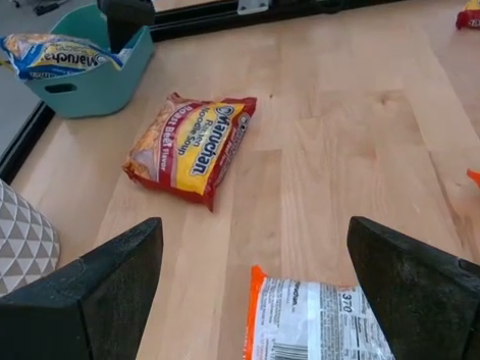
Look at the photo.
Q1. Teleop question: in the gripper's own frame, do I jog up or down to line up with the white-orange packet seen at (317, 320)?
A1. down

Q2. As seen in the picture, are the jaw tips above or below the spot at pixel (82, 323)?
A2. above

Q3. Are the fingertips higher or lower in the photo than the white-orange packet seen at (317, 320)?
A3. higher

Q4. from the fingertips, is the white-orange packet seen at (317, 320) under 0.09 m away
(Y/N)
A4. N

